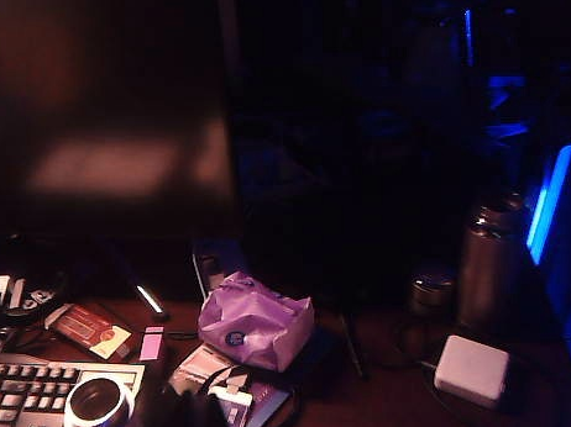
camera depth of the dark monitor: 717 millimetres
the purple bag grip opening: 104 millimetres
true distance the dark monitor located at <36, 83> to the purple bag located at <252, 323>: 422 millimetres
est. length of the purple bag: 148 millimetres
